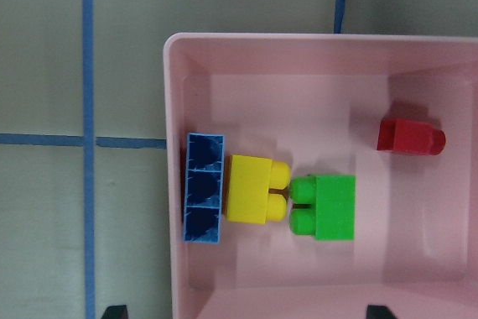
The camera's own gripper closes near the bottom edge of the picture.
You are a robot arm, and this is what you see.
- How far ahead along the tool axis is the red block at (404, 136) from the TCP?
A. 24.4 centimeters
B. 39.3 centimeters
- A
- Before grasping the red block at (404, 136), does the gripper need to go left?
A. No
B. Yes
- A
